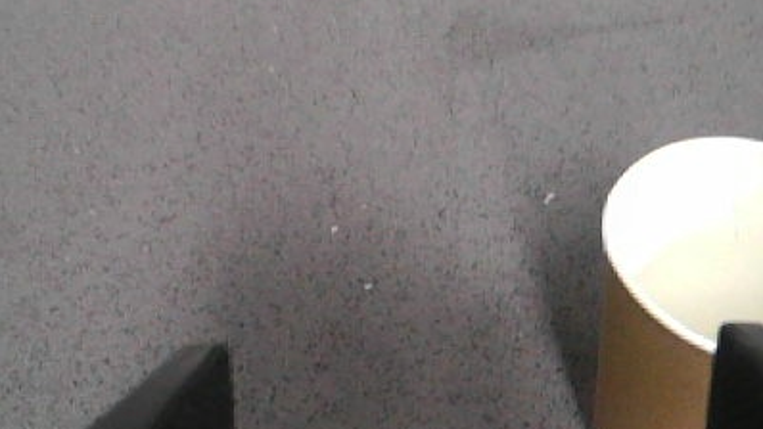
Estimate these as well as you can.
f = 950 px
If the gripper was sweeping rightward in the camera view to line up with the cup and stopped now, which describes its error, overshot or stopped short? stopped short
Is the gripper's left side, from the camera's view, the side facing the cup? no
